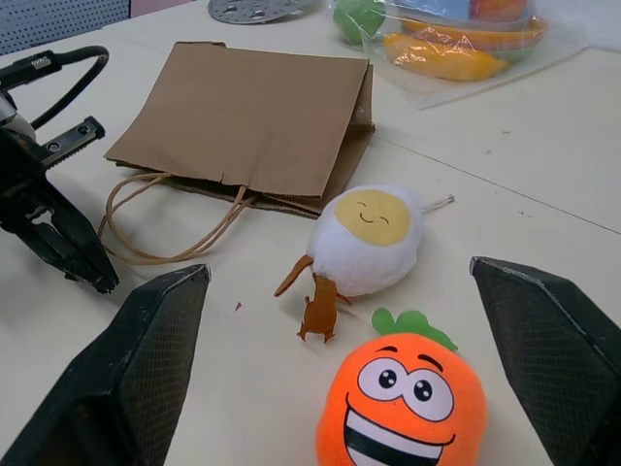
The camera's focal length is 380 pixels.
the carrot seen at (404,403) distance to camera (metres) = 0.154
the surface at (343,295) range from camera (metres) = 0.232
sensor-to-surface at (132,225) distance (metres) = 0.298
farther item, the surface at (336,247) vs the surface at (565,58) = surface at (565,58)
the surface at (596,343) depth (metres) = 0.061
